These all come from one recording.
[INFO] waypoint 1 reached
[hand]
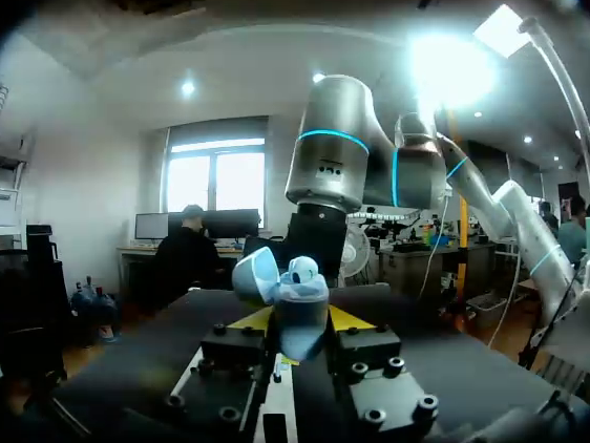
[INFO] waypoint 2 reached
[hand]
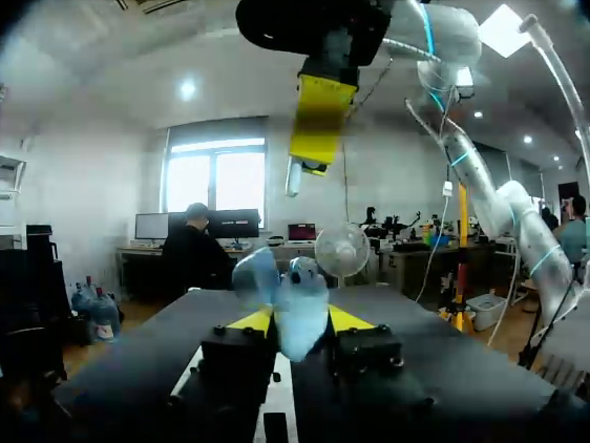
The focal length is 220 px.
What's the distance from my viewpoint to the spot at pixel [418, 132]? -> Close to 2767 millimeters.
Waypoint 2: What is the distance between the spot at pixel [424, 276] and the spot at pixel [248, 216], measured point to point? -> That's roughly 1821 millimeters.
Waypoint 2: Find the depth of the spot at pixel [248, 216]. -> Approximately 2373 millimeters.
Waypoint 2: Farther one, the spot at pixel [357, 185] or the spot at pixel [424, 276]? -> The farther one is the spot at pixel [357, 185].
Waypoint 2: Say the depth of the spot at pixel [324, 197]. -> 2814 millimeters, roughly.
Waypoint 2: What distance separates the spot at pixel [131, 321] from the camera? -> Roughly 1614 millimeters.
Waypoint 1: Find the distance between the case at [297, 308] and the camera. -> 93 millimeters, roughly.
